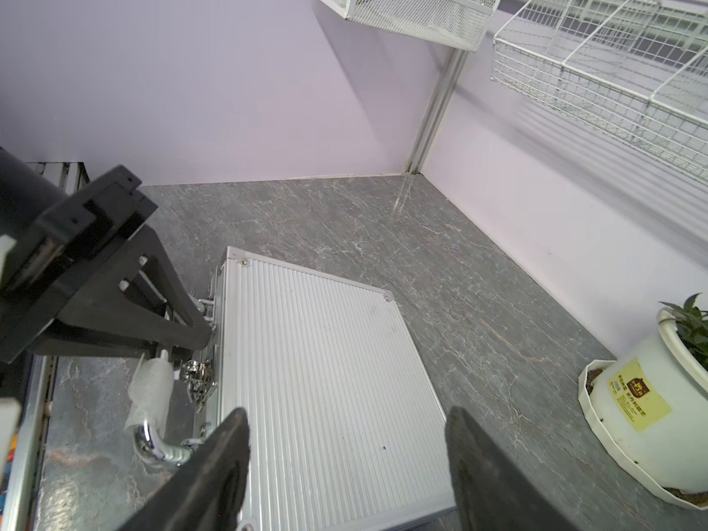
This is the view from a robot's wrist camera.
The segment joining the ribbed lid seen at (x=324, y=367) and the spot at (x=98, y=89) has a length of 50 centimeters.
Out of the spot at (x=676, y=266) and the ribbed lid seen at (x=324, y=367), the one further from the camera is the spot at (x=676, y=266).
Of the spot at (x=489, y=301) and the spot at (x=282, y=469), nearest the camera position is the spot at (x=282, y=469).
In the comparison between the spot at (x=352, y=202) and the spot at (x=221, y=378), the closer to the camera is the spot at (x=221, y=378).
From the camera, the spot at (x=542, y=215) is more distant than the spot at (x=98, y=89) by 16 centimeters.
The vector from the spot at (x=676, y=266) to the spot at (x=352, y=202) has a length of 52 centimeters.
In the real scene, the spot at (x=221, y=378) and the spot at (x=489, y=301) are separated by 44 centimeters, point to point.
